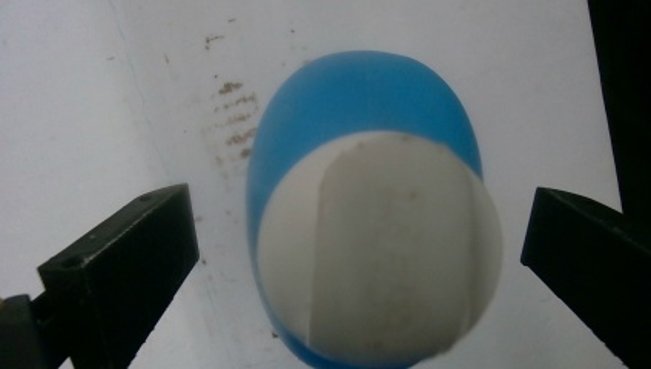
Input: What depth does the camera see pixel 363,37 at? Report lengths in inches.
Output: 8.6 in, roughly.
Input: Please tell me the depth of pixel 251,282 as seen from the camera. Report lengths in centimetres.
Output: It's about 24.3 cm away.
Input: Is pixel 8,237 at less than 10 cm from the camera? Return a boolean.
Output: False
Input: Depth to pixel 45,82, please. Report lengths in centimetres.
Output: It's about 23.2 cm away.
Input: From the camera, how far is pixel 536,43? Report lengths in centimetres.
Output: About 21.5 cm.
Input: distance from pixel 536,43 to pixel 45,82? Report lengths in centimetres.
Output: My estimate is 33.5 cm.
